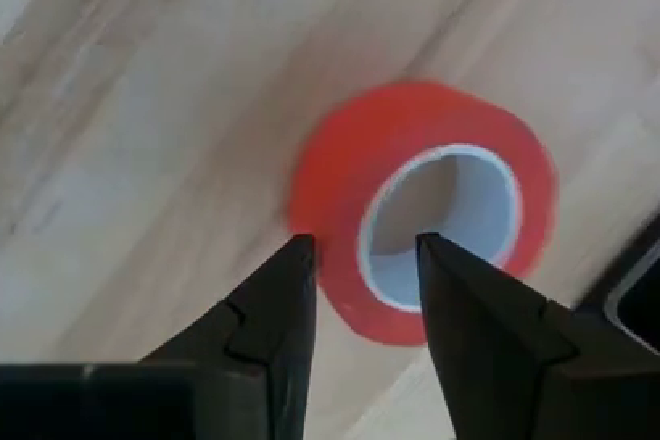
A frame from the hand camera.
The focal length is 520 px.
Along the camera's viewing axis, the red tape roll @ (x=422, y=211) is 14.5 centimeters out.
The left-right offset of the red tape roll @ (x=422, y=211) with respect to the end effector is 1.9 centimeters to the right.
